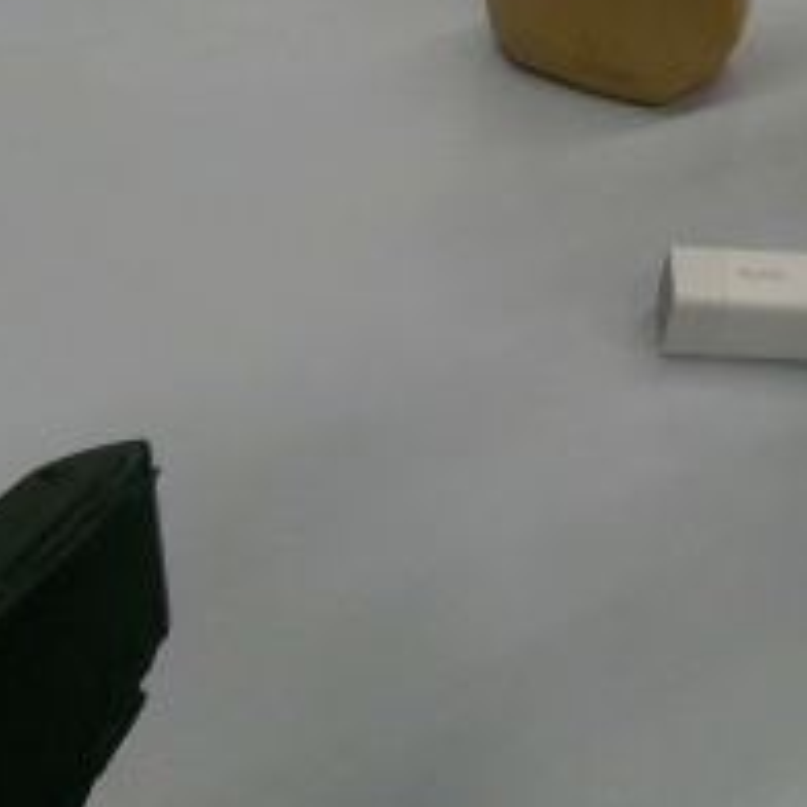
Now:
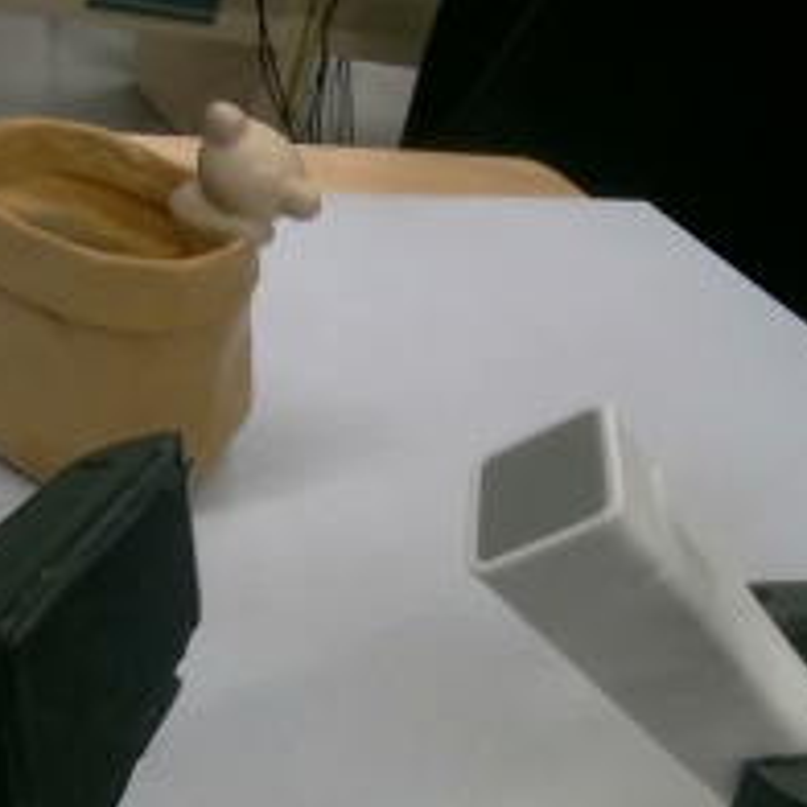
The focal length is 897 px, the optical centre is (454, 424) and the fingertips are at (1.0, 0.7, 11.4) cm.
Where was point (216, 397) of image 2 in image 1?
out of view
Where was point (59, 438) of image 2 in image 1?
[616, 32]
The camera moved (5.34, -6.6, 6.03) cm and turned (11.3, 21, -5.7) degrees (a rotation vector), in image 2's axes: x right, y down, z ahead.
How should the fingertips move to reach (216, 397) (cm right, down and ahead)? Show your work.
Match in image 1: out of view, so can't triangulate
Estimated depth ≈ 24.6 cm
Right of the camera = (x - centre x) * depth / focal length = (216 - 454) * 24.6 / 897 = -6.5 cm
Down from the camera = (y - centre y) * depth / focal length = (397 - 424) * 24.6 / 897 = -0.7 cm
Offset = (right, down, depth) - fingertips = (-6.5, -0.7, 24.6) - (1.0, 0.7, 11.4) = (-7.5, -1.4, 13.2) cm
If I closed now, would that point be between the fingertips? no
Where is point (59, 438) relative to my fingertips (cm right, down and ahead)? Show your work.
Match in image 1: (616, 32)
Lens distortion: small
With the camera's turn undone = (616, 32) rotated by (-11.3, -21, 5.7) degrees = (311, 231)
Shift in x = 311 - 59 = 252 px
Pixels from centre = 311 - 454 = -143 px
Depth = (focal length * move right - pixels from centre * move ahead) / shift = (897 * 5.34 - (-143) * 6.03) / 252 = (4789.98 - (-862.29)) / 252 = 5652.27 / 252 = 22.4 cm
Right of the camera = (x - centre x) * depth / focal length = (59 - 454) * 22.4 / 897 = -9.9 cm
Down from the camera = (y - centre y) * depth / focal length = (438 - 424) * 22.4 / 897 = 0.3 cm
Offset = (right, down, depth) - fingertips = (-9.9, 0.3, 22.4) - (1.0, 0.7, 11.4) = (-10.9, -0.4, 11.0) cm
If I closed now, would that point be between the fingertips? no
